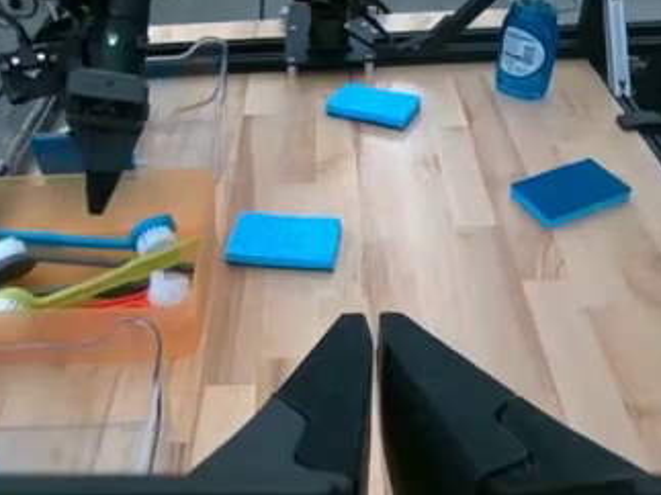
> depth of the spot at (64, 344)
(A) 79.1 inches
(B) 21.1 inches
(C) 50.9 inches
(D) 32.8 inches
(B) 21.1 inches
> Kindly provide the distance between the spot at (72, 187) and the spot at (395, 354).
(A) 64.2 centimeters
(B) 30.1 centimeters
(A) 64.2 centimeters
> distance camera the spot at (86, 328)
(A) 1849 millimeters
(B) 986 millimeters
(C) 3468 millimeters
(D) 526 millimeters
(D) 526 millimeters
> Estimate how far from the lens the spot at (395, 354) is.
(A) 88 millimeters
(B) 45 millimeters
(A) 88 millimeters
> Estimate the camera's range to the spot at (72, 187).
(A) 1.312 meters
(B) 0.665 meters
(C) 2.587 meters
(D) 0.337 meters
(B) 0.665 meters
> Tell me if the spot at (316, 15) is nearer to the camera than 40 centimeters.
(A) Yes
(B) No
(B) No
